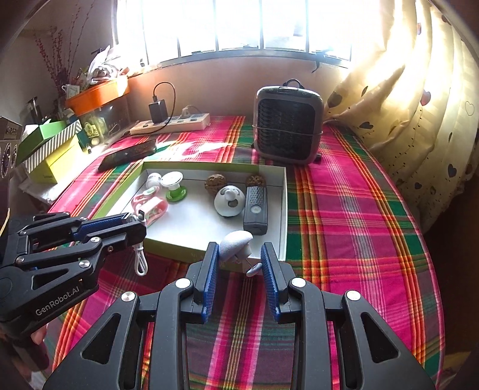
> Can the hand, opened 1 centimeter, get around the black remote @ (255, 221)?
no
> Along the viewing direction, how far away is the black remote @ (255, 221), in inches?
About 7.8 inches.
